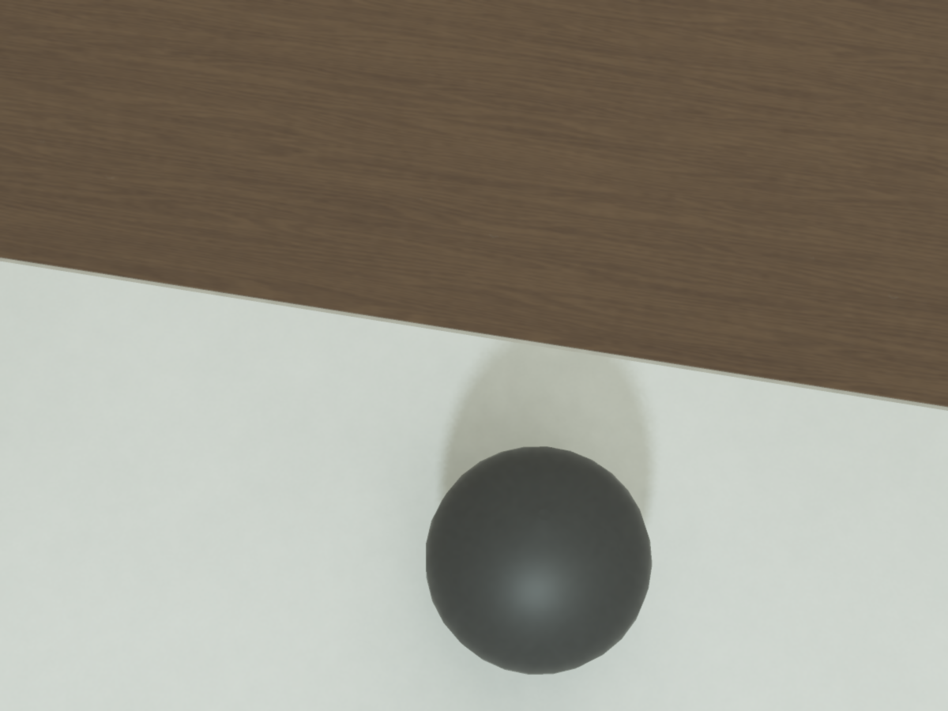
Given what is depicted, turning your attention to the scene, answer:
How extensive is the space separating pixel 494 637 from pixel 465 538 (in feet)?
0.06

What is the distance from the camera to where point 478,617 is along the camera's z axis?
0.795 feet

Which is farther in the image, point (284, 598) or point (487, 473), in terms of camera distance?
point (284, 598)

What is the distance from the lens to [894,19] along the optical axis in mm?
1257

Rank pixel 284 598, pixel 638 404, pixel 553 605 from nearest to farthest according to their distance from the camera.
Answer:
pixel 553 605 → pixel 284 598 → pixel 638 404

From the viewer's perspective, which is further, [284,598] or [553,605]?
[284,598]

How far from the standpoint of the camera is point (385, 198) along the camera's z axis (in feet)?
3.80

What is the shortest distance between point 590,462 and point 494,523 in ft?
0.07

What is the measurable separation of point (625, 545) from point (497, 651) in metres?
0.03

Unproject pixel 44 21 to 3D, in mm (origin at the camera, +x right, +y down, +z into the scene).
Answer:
(-366, -284, 1243)

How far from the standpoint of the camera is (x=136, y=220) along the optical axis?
3.754 ft

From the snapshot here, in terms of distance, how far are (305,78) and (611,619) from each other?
3.360 feet

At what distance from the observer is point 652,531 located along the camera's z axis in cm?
28.2

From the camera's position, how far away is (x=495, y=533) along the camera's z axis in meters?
0.24

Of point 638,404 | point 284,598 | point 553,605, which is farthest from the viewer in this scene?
point 638,404

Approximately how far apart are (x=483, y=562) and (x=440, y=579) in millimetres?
11

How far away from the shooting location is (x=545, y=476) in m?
0.24

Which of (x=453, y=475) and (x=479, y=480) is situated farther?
(x=453, y=475)

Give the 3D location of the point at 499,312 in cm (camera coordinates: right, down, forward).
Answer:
(1.9, -3.3, 110.8)

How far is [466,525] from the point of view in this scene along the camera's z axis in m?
0.24

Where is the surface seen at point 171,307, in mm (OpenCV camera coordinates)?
(-63, -10, 305)

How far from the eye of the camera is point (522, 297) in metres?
1.11

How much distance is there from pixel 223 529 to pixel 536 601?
73 mm
